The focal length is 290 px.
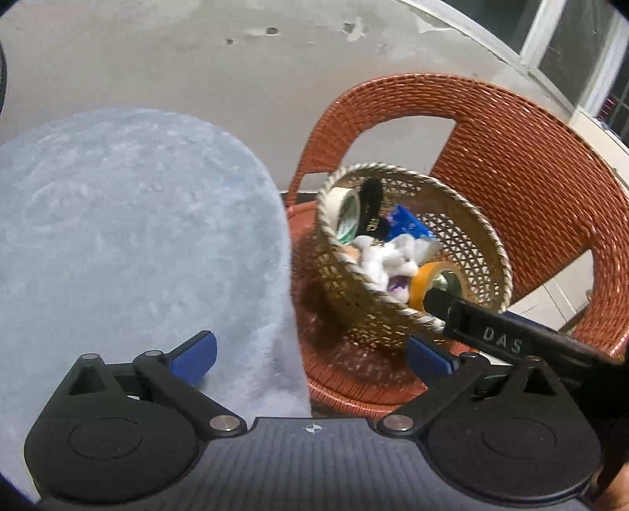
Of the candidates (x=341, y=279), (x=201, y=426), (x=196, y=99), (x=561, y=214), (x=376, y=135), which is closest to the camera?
(x=201, y=426)

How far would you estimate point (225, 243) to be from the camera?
23.6 centimetres

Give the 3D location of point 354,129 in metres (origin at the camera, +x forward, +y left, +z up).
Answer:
(0.510, -0.079, 0.265)

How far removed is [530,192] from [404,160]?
2.652 ft

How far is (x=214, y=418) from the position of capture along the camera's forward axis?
61 mm

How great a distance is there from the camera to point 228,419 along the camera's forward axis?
6.1 cm

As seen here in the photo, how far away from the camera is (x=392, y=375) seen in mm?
350

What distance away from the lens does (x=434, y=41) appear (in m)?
0.72

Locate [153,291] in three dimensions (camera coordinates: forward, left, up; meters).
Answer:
(0.192, 0.117, -0.016)

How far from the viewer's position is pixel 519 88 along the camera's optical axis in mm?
921

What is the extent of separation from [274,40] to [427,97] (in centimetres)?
47.5

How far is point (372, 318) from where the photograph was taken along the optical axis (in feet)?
0.99

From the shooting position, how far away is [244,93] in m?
0.73

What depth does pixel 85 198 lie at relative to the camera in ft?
0.76

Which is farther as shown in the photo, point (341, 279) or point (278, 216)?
point (341, 279)

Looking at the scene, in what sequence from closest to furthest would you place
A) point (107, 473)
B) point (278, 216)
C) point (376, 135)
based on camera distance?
point (107, 473)
point (278, 216)
point (376, 135)

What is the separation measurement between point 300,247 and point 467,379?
1.244ft

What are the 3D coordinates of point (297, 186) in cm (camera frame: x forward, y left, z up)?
(51.8, 2.8, 14.9)

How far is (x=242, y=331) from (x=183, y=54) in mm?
793

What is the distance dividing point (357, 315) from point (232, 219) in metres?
0.17

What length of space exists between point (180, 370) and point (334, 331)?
280 mm

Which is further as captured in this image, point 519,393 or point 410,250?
point 410,250

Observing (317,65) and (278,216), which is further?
(317,65)
